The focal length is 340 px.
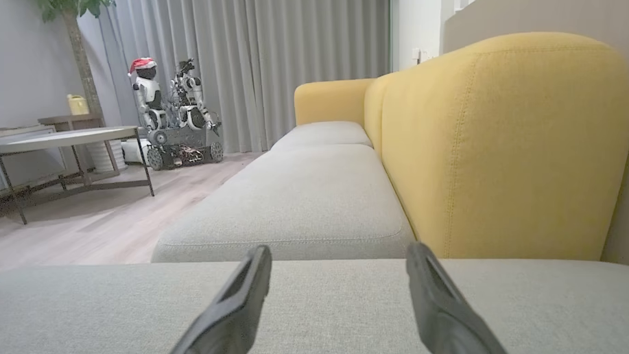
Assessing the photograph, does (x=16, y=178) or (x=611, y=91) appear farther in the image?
(x=16, y=178)

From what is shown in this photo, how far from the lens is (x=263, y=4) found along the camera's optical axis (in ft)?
11.976

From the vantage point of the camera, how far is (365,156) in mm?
1355

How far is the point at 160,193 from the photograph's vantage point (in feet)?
8.060

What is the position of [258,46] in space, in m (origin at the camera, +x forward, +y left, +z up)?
(3.730, 0.562, 1.315)

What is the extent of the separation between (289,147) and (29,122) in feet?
7.993

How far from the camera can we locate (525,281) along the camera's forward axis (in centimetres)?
38.3

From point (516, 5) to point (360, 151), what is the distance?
27.65 inches

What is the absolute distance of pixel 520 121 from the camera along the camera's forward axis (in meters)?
0.511

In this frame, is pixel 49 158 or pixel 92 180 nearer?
pixel 49 158

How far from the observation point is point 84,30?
3.611 m

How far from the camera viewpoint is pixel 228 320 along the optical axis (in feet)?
0.246

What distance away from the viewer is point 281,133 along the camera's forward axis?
3.892 meters

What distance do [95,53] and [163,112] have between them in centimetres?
93.5

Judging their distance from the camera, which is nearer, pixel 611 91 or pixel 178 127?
pixel 611 91

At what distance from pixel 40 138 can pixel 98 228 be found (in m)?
0.703

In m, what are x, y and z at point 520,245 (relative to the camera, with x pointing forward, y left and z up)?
(0.552, -0.355, -0.117)

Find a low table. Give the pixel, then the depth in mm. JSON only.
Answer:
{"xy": [65, 139], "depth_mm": 1949}
